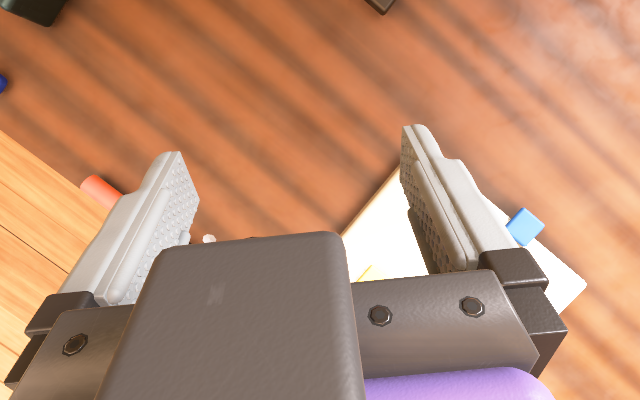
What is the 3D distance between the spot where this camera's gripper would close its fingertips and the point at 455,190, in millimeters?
73

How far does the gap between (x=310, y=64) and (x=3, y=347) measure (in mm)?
1657

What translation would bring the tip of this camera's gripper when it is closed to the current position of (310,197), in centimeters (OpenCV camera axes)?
(0.3, 1.3, 16.1)

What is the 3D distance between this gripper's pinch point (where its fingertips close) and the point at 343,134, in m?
0.161

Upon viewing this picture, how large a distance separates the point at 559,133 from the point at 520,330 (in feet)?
1.018

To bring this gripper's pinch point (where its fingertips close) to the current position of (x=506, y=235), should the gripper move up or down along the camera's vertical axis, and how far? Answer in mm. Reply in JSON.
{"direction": "down", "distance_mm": 25}

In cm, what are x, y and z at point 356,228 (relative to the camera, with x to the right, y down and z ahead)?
(3.2, 2.5, 30.3)

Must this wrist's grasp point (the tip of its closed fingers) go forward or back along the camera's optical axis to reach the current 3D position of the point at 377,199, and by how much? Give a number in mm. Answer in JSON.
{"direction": "forward", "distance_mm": 143}

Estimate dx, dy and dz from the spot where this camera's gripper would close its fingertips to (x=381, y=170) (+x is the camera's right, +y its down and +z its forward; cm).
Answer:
(6.7, -1.1, 15.6)

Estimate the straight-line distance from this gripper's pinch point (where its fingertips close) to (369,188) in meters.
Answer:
0.169

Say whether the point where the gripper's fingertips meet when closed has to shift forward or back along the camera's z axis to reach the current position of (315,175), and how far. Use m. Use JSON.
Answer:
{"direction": "forward", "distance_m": 0.158}

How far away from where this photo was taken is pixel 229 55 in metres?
0.299

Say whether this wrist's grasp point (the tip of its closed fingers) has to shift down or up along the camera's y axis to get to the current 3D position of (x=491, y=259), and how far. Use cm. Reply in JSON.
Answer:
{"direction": "down", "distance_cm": 3.0}

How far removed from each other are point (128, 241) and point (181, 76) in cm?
23.8

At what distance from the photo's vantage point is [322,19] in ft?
0.964

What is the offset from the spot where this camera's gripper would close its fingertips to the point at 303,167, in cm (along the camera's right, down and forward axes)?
(-0.3, -1.4, 15.7)

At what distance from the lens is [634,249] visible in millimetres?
321

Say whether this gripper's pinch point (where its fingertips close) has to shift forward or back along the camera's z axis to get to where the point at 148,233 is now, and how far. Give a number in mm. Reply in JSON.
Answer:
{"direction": "back", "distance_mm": 45}

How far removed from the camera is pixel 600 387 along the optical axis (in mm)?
344

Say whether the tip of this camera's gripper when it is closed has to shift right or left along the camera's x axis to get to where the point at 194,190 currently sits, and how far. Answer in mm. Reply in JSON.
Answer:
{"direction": "left", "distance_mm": 47}
